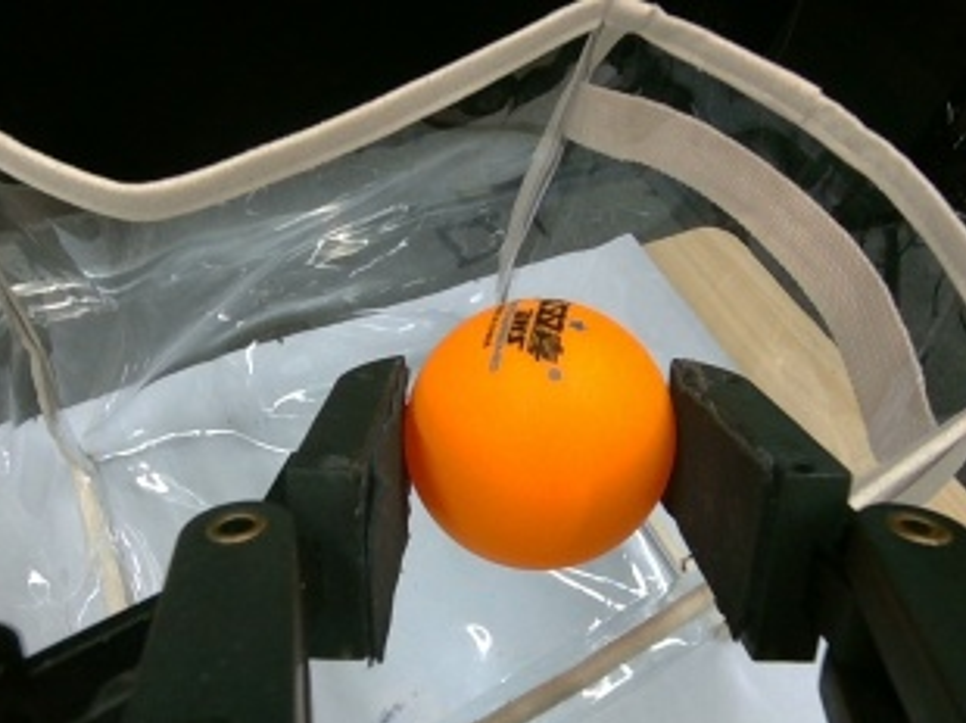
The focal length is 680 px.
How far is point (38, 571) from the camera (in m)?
0.296
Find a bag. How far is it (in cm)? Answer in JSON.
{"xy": [95, 335], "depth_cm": 27.3}
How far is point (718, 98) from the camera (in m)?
0.233
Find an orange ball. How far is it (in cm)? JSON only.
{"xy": [540, 422], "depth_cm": 7.2}
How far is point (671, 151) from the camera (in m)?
0.258
